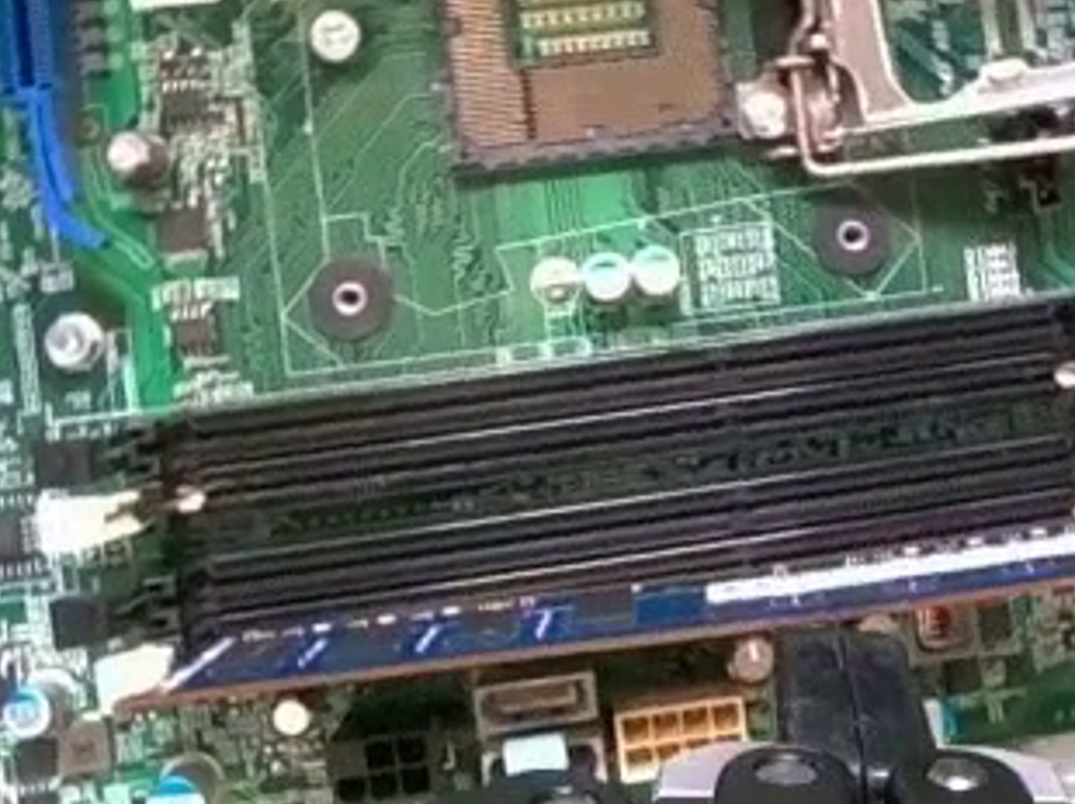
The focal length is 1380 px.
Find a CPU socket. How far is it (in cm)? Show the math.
Location: (573, 25)
Edges: (448, 33), (711, 8)
Span in pixels = sqrt((711 - 448)^2 + (33 - 8)^2) = 264 px
True span ≈ 3.9 cm
Depth = focal length * true span / span in pixels = 1380 * 3.9 / 264 = 20.4 cm
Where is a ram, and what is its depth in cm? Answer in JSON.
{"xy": [504, 625], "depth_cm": 18.4}
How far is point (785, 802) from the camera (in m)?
0.11
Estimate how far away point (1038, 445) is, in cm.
20.5
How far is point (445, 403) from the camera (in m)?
0.20
